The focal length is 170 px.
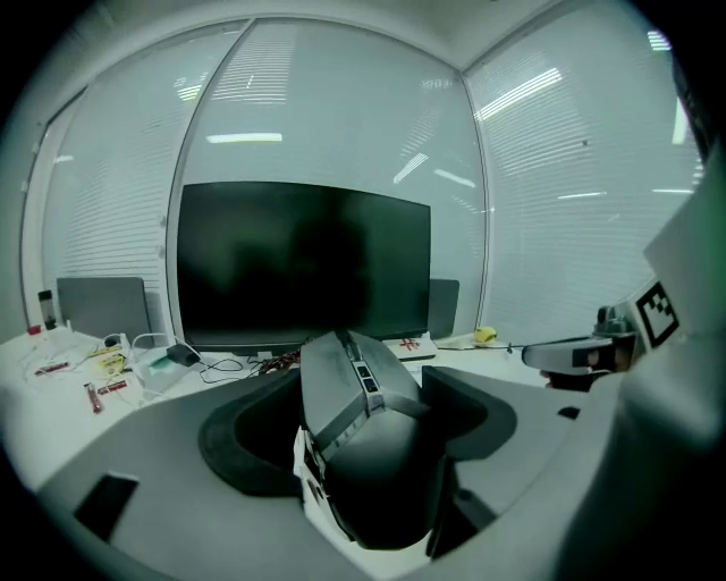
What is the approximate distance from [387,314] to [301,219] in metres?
0.30

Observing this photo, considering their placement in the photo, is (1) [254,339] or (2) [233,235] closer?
(2) [233,235]

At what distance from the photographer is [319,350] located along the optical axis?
0.360 ft

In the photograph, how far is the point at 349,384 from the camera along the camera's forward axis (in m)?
0.09

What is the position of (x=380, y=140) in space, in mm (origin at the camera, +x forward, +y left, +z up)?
(503, -66, 533)

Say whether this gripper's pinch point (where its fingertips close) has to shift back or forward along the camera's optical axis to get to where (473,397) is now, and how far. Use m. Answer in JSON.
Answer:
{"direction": "back", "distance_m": 0.052}

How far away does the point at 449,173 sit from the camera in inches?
23.95

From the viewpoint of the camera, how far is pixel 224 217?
274mm

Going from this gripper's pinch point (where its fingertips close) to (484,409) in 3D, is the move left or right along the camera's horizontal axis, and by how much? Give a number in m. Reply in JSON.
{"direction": "right", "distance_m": 0.041}

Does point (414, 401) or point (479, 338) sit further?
point (479, 338)

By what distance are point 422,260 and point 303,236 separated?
1.004 feet

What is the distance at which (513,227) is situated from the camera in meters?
0.60

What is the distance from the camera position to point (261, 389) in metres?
0.07

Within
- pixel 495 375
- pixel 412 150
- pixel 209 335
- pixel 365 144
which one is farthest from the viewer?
pixel 412 150

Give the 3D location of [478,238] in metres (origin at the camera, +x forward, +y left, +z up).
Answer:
(0.697, -0.542, 0.230)

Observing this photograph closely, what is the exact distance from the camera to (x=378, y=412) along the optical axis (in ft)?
0.26

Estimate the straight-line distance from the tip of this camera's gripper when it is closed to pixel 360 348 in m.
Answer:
0.02

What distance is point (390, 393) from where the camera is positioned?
0.08m

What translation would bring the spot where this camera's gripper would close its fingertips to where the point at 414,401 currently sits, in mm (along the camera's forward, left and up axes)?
(-29, -20, -8)

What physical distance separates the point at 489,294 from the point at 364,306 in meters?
0.70

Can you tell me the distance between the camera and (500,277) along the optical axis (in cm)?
67.4

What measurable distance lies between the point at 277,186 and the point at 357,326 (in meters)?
0.36

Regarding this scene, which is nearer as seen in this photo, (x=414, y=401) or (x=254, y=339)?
(x=414, y=401)

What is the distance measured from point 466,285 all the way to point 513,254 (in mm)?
259

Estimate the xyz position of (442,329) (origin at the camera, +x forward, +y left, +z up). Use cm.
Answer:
(63.8, -32.3, -16.8)

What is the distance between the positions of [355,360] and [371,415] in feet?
0.11

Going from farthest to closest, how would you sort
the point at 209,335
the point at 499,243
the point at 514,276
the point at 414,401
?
1. the point at 499,243
2. the point at 514,276
3. the point at 209,335
4. the point at 414,401
